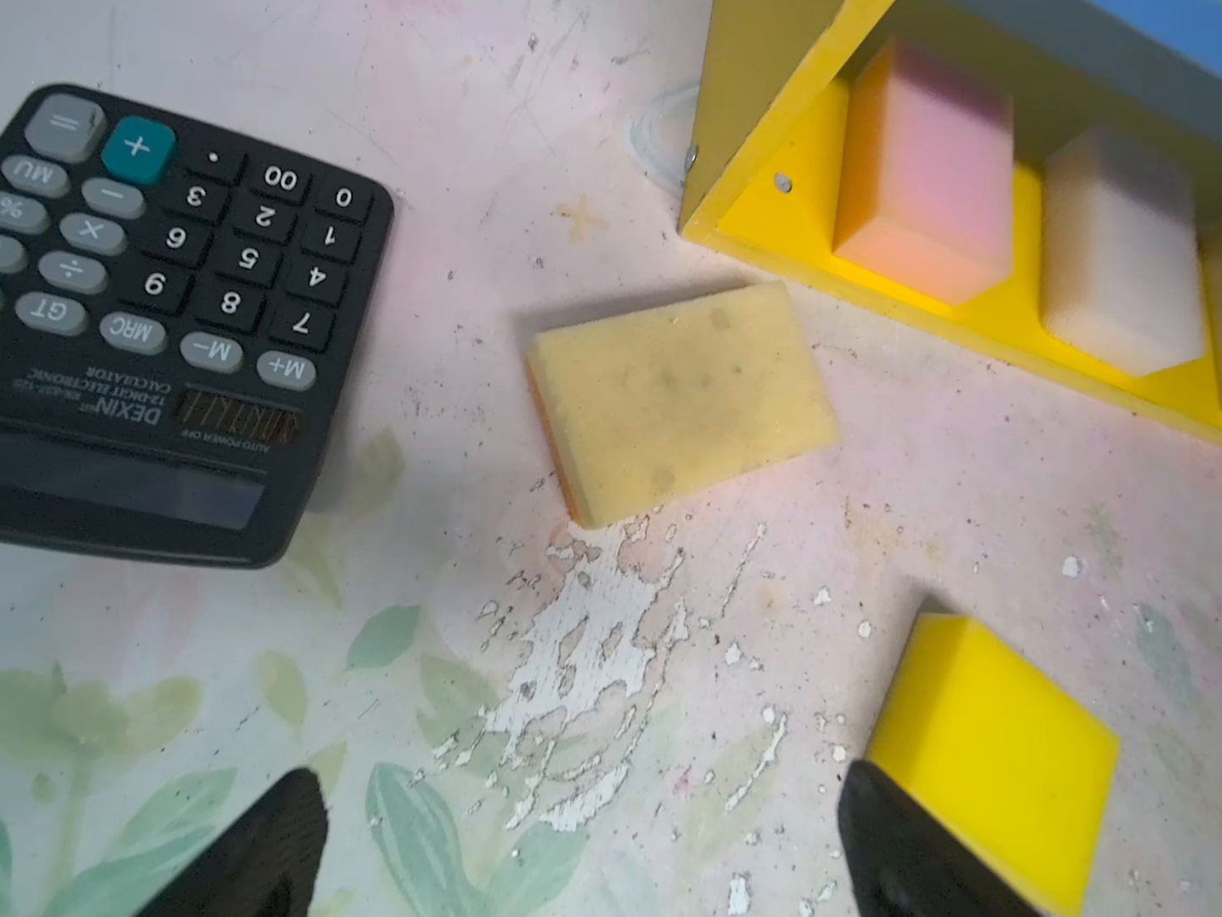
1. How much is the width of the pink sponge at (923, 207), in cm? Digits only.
7.5
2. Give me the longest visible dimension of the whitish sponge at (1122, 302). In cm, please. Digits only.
12.0
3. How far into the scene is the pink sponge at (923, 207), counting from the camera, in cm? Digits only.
24.8
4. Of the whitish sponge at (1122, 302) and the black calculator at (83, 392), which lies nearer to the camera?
black calculator
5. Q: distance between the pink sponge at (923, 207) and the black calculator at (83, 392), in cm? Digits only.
31.4
